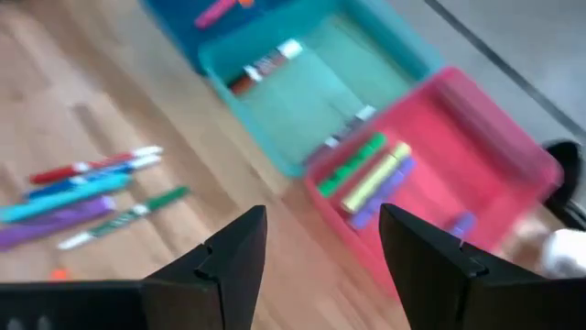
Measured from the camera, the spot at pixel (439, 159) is 401 millimeters away.
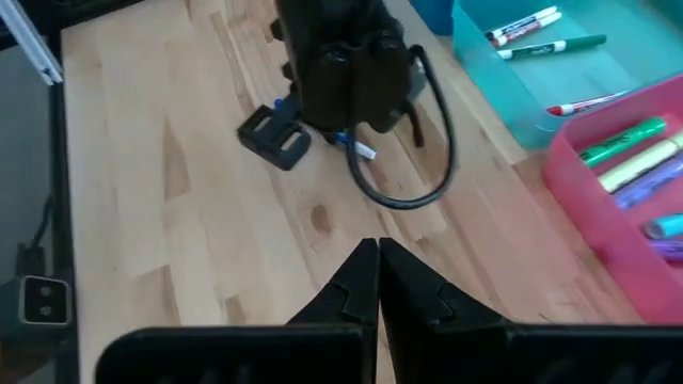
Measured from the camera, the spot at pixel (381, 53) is 172 millimeters away.
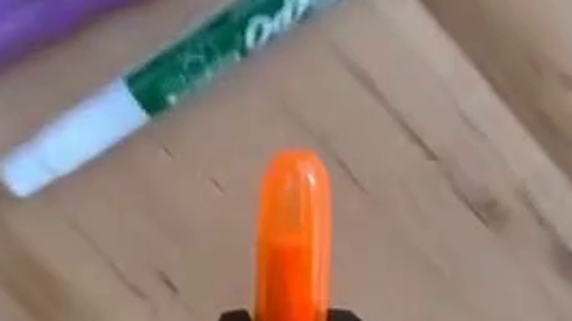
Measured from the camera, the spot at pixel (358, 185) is 139 millimeters away.
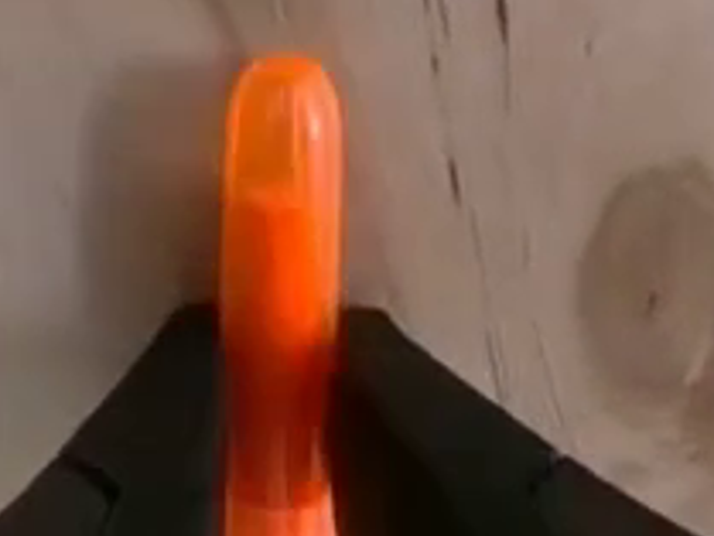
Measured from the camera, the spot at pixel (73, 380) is 100 millimeters away.
